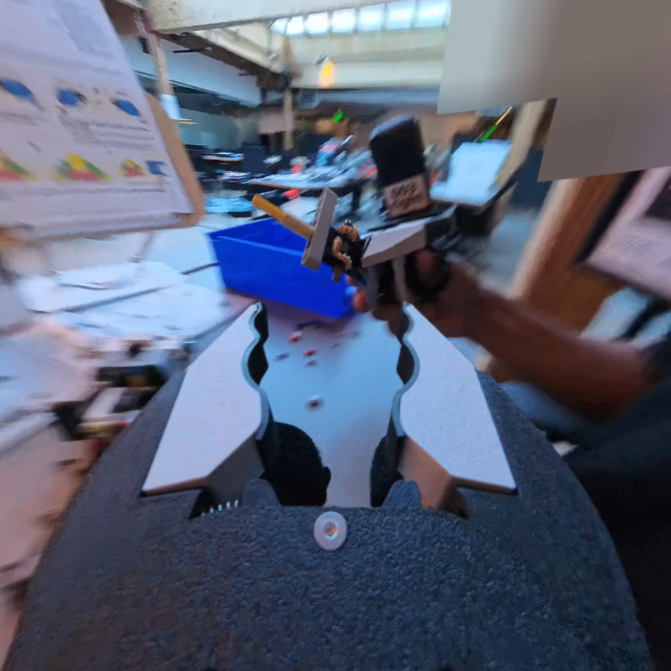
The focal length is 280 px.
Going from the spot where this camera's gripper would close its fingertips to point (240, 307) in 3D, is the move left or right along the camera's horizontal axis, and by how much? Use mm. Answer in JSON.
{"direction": "left", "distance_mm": 166}

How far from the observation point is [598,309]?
0.647 meters

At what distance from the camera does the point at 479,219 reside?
10.048ft

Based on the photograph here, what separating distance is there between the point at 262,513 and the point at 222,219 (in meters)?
4.566

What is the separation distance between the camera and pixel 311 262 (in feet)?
0.468

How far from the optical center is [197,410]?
78 millimetres

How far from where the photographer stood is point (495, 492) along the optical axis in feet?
0.196

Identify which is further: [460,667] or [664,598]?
[664,598]

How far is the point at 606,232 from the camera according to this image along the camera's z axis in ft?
1.515

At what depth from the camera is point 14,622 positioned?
159 millimetres

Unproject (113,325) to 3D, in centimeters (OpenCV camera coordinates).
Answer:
(-32.2, -1.4, 40.8)

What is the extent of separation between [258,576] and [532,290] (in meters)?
0.821

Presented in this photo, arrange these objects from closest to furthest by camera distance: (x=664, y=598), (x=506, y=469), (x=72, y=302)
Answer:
1. (x=506, y=469)
2. (x=664, y=598)
3. (x=72, y=302)

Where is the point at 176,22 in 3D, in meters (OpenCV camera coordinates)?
(-2.766, -5.455, 4.902)

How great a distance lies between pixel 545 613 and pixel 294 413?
0.279m

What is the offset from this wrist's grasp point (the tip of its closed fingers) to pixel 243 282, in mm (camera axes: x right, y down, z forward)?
(-177, -88, 388)

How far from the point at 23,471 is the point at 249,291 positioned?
1.264 feet

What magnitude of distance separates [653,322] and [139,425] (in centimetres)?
66.2

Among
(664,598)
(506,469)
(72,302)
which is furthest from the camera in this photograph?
(72,302)

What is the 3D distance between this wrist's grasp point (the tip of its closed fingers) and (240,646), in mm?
128

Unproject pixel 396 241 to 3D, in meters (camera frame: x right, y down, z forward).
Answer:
(0.038, -0.059, 0.177)

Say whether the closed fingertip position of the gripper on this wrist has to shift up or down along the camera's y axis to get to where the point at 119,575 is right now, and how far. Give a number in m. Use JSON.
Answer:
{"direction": "down", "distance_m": 0.055}

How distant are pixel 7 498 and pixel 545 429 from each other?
55.3cm

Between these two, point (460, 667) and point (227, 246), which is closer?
point (460, 667)

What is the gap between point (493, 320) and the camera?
0.286 m

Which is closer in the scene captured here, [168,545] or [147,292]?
[168,545]

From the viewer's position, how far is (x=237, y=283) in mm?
549
